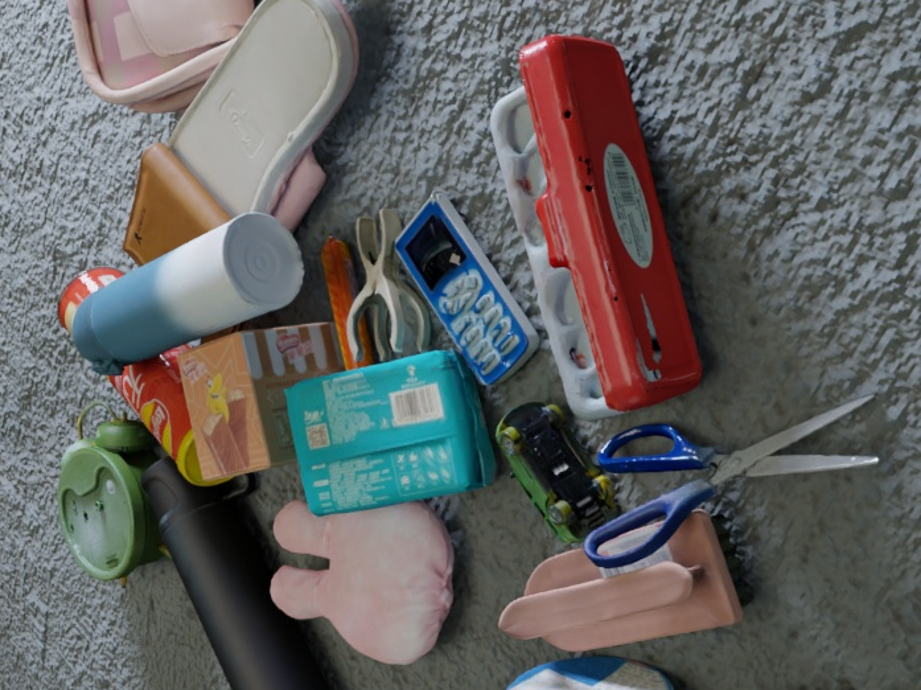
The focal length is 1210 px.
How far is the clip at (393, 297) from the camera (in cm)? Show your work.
Edges: (361, 215), (395, 359)
True size across the line of sight ≈ 9.8 cm
Size in the image = √((395 - 361)² + (359 - 215)²) = 148 px
Depth = focal length × true size / size in the image = 1210 × 9.8 / 148 = 80.1 cm
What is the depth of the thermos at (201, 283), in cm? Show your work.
Edges: (79, 352), (297, 243)
True size across the line of sight ≈ 16.9 cm
Size in the image = √((297 - 79)² + (352 - 243)²) = 244 px
Depth = focal length × true size / size in the image = 1210 × 16.9 / 244 = 83.8 cm
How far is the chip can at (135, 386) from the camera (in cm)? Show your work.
Edges: (75, 276), (227, 480)
True size across the line of sight ≈ 20.3 cm
Size in the image = √((227 - 75)² + (480 - 276)²) = 254 px
Depth = focal length × true size / size in the image = 1210 × 20.3 / 254 = 96.7 cm
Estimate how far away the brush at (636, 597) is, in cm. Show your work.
Edges: (499, 628), (725, 557)
True size across the line of sight ≈ 13.6 cm
Size in the image = √((725 - 499)² + (628 - 557)²) = 237 px
Depth = focal length × true size / size in the image = 1210 × 13.6 / 237 = 69.4 cm
